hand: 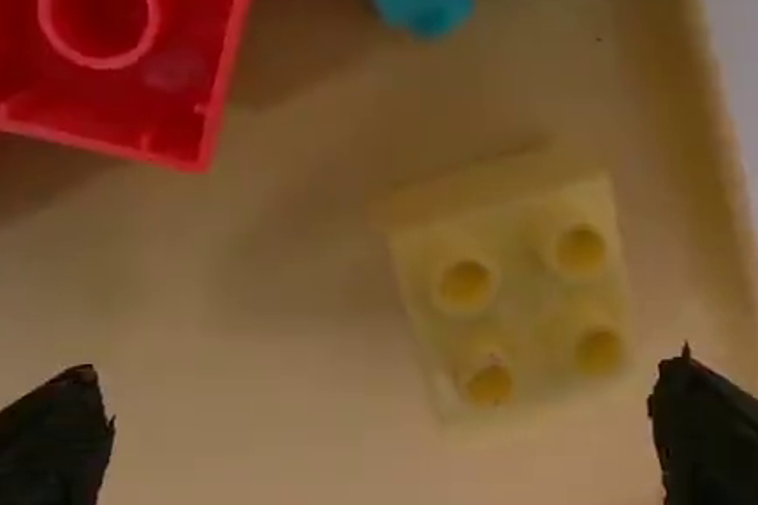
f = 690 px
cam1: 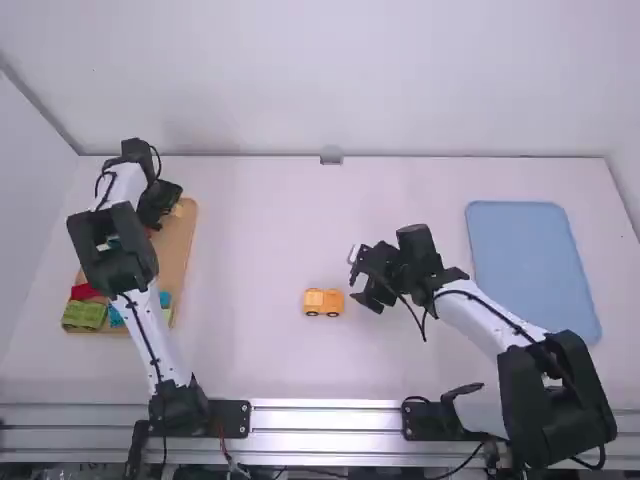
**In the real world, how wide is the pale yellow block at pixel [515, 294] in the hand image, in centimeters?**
3.2 cm.

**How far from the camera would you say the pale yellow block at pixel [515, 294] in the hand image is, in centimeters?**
9.9 cm.

